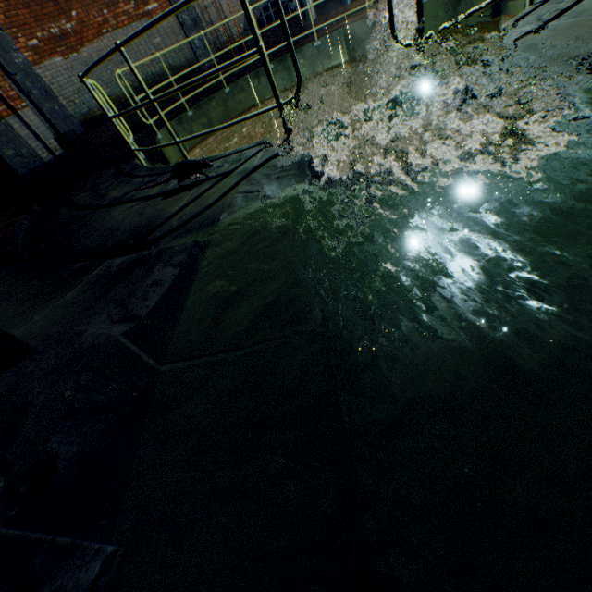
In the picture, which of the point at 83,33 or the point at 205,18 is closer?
the point at 83,33

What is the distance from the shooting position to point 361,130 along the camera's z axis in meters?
9.95

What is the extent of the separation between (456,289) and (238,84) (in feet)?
31.4

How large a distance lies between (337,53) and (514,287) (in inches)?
387

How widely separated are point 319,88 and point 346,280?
9.95 meters

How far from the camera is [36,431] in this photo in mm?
847

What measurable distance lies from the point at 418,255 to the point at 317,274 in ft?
1.72

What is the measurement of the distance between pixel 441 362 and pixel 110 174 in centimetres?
610

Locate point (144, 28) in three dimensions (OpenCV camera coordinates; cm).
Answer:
(-141, -249, 276)

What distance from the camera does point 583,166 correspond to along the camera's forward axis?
151 centimetres

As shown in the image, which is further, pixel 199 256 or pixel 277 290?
pixel 199 256

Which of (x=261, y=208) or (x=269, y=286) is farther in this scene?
(x=261, y=208)

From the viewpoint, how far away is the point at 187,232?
2.22 meters

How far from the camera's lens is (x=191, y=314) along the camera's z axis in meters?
1.51

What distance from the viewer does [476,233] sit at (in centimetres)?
146

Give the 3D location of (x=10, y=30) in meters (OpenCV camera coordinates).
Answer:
(-6.99, -6.51, 7.25)

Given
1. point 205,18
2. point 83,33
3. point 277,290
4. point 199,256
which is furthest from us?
point 205,18

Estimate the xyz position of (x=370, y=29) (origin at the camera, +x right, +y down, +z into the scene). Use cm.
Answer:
(194, -695, 771)

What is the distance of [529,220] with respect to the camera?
54.9 inches

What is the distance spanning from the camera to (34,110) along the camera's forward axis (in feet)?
25.1

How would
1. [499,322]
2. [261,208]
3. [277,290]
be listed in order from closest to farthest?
1. [499,322]
2. [277,290]
3. [261,208]

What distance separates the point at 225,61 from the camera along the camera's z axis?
1050cm

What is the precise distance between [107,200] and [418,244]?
4043mm
